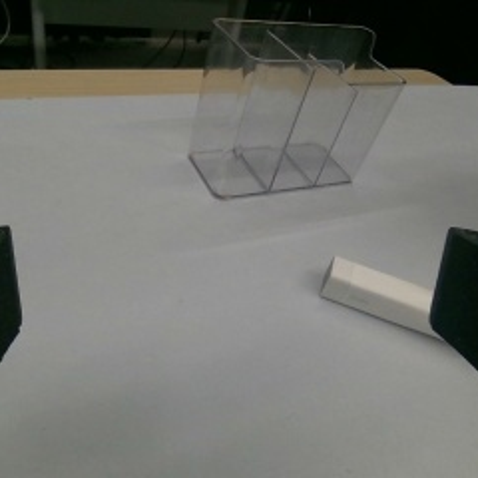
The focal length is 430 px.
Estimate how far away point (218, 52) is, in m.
0.279
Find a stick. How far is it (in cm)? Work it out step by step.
Location: (379, 295)
Edges: (377, 318), (392, 277)
Span in pixels = √((392 − 377)² + (318 − 277)²) = 44 px
Physical span ≈ 2.5 cm
Depth = focal length × physical span ÷ span in pixels = 430 × 2.5 ÷ 44 = 24.4 cm
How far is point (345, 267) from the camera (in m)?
0.251
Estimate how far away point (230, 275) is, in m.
0.257
